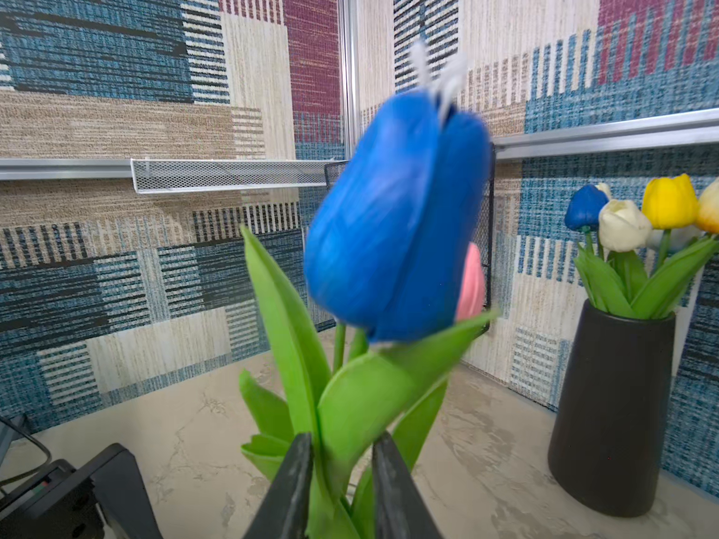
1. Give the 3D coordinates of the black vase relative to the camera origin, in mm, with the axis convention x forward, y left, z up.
(326, -274, -167)
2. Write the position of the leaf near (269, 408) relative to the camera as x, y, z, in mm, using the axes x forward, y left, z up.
(127, 30, -51)
